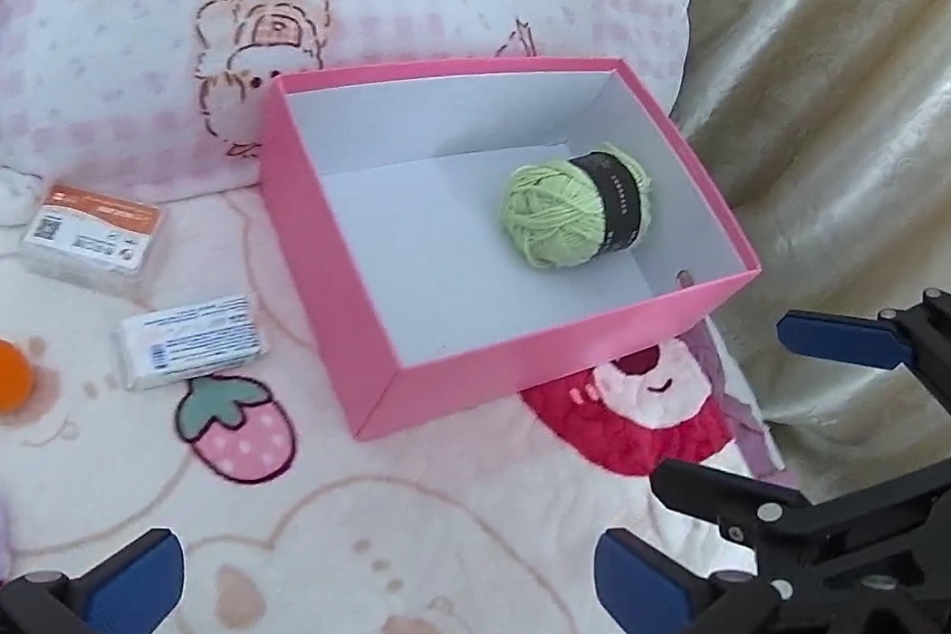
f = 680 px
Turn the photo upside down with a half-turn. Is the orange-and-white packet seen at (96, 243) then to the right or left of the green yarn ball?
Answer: right
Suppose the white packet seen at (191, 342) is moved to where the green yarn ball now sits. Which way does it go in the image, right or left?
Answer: right
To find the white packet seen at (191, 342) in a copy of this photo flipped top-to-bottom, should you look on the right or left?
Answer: left
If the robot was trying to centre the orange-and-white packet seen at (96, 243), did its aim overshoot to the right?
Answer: yes
